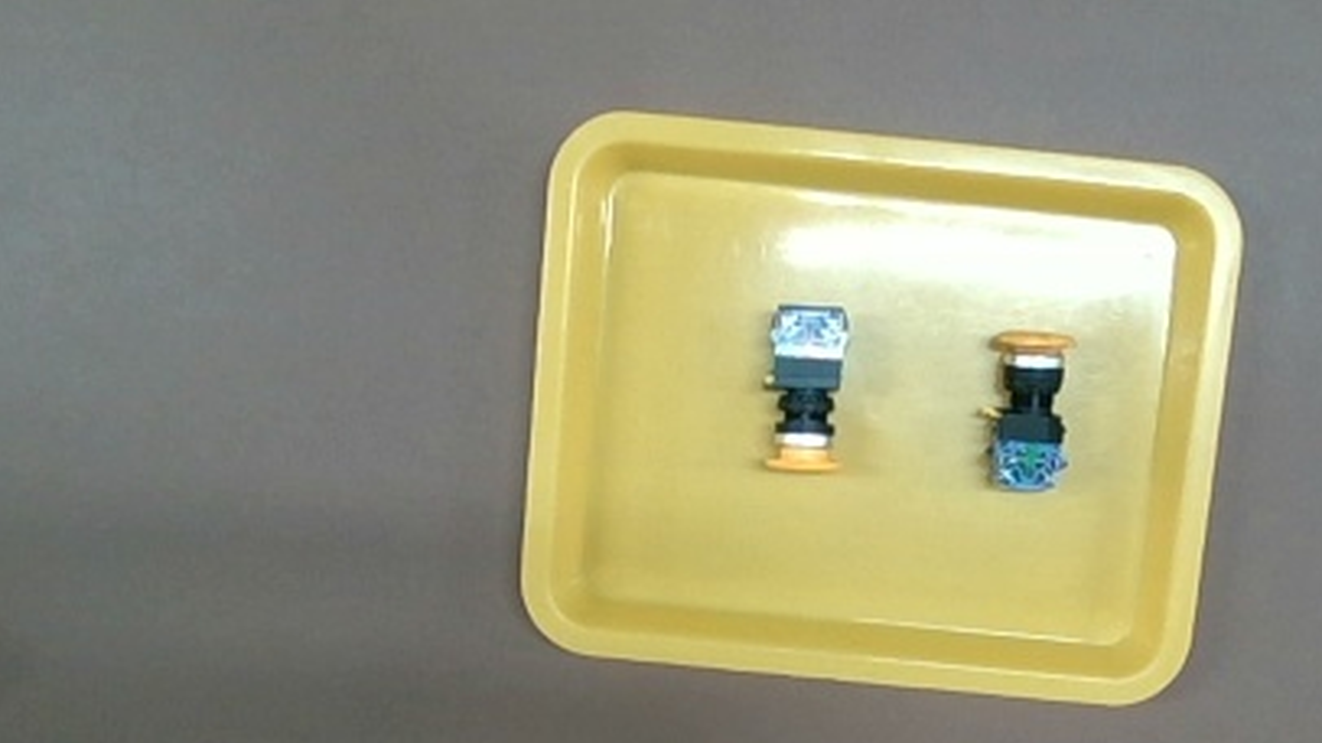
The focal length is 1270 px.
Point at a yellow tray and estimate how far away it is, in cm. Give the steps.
Position in the image: (659, 545)
Endpoints: (535, 376), (1219, 445)
Span in the image = √((1219 − 535)² + (445 − 376)²) = 687 px
Physical span ≈ 33.6 cm
Depth = focal length × physical span ÷ span in the image = 1270 × 33.6 ÷ 687 = 62.1 cm
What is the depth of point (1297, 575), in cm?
64.3
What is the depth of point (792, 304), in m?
0.63
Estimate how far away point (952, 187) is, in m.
0.62
